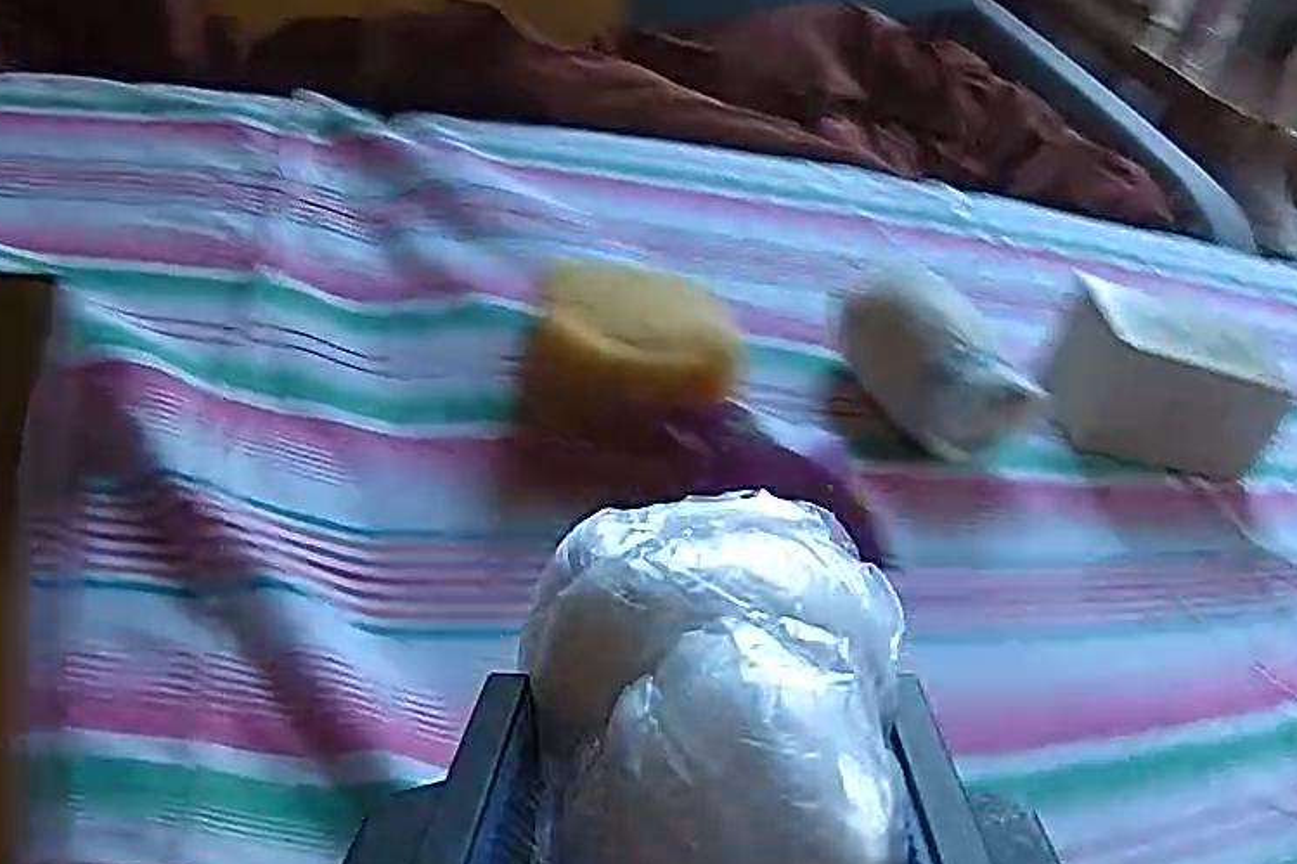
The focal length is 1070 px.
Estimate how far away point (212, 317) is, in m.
0.293
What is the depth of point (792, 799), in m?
0.087
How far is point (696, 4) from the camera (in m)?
0.959
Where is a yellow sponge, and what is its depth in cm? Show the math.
Position in the image: (631, 347)
Edge pixels: (528, 341), (741, 368)
Span in the image = sqrt((741 - 528)^2 + (368 - 341)^2) = 215 px
Physical span: about 5.8 cm
Depth = focal length * physical span / span in the image = 1070 * 5.8 / 215 = 28.9 cm
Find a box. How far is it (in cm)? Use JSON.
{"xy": [1159, 386], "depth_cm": 37.6}
